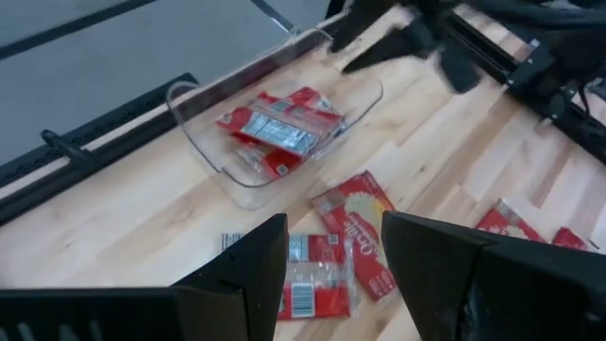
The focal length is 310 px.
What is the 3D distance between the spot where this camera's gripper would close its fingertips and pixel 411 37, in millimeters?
216

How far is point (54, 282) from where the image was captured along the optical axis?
1.094 feet

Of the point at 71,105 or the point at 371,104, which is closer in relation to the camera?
the point at 371,104

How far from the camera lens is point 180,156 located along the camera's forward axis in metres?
0.431

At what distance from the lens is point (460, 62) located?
23.9 centimetres

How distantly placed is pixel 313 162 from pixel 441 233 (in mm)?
402

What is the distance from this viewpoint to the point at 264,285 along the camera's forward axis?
0.249 feet

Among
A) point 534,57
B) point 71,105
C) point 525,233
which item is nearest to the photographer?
point 525,233

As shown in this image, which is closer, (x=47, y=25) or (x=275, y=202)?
(x=275, y=202)

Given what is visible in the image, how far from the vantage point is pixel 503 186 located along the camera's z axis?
529 millimetres

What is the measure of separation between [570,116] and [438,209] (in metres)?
0.386

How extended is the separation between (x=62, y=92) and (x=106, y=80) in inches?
6.65

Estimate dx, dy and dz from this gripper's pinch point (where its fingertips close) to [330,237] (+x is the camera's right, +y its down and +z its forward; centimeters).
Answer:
(2.4, 6.7, 30.4)

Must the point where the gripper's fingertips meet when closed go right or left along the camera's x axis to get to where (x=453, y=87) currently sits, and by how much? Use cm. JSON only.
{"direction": "right", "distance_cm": 10.7}

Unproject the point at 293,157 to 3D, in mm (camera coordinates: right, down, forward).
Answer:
(-18, -23, 443)

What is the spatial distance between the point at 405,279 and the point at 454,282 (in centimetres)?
2.4

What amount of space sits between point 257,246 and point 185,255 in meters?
0.335

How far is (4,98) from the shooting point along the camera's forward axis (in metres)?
1.202

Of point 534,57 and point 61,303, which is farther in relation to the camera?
point 534,57

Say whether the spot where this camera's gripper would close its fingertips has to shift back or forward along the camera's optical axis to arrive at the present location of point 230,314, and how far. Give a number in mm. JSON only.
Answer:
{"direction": "back", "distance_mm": 53}

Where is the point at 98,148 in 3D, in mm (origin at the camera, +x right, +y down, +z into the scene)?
(-271, -33, 398)

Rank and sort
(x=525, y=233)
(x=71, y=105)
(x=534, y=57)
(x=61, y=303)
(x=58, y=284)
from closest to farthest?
(x=61, y=303) → (x=58, y=284) → (x=525, y=233) → (x=534, y=57) → (x=71, y=105)

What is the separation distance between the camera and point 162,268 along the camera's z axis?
0.363 m

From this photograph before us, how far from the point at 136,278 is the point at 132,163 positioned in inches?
6.03

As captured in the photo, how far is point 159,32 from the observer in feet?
5.046

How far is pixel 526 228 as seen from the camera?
18.89 inches

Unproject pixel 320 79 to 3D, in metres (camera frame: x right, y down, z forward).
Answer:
(0.027, -0.171, 0.555)
